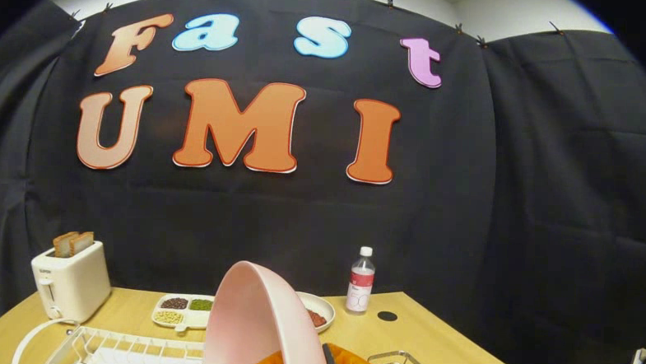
- Measure how far the surface at x=96, y=243 and the small bowl near x=323, y=310 are from each other. Reply in plain English.
- About 23.5 inches apart.
- Say the depth of the small bowl near x=323, y=310. Reply in plain English.
- It's about 22.0 inches away.
- The surface at x=228, y=89 or the surface at x=416, y=171, which one's closer? Reply in plain English.
- The surface at x=228, y=89, I think.
- What depth would a depth sensor at the camera report for the surface at x=491, y=106? Reply in plain English.
- It's roughly 35.1 inches from the lens.
- Which is further into the scene, the surface at x=170, y=80 or the surface at x=465, y=226? Reply in plain English.
- The surface at x=465, y=226 is deeper.
- does the surface at x=96, y=243 exceed 8 inches in distance from the camera
- yep
